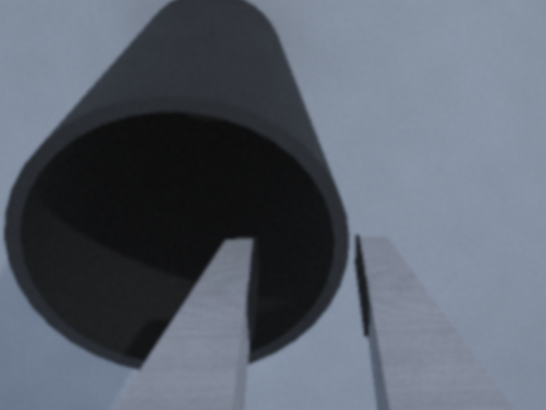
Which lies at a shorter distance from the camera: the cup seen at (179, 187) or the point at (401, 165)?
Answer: Of the two, the cup seen at (179, 187) and the point at (401, 165), the one nearest the camera is the cup seen at (179, 187).
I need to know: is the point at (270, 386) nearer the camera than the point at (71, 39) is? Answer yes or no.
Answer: no
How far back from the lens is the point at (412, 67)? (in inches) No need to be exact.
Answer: The point at (412, 67) appears at a camera distance of 9 inches.
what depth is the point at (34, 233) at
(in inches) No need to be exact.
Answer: The distance between the lens and the point at (34, 233) is 6 inches.
